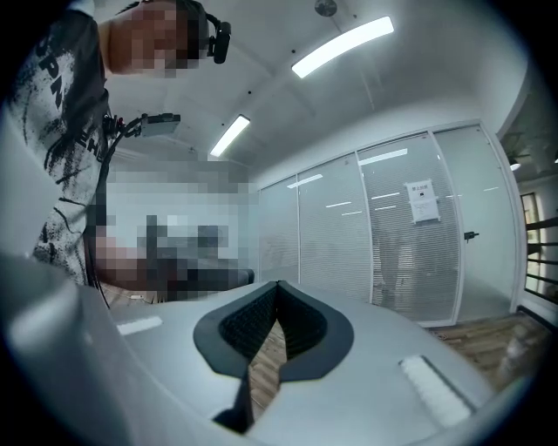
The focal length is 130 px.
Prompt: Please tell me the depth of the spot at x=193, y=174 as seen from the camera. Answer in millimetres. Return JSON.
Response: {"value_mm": 2883}

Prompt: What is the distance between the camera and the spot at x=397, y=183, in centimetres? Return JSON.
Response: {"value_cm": 123.2}

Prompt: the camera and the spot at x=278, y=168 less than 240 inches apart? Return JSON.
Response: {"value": true}

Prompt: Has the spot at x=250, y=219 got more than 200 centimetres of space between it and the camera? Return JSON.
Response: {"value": true}

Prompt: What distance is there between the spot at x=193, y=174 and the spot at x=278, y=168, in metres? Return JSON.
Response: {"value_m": 2.163}

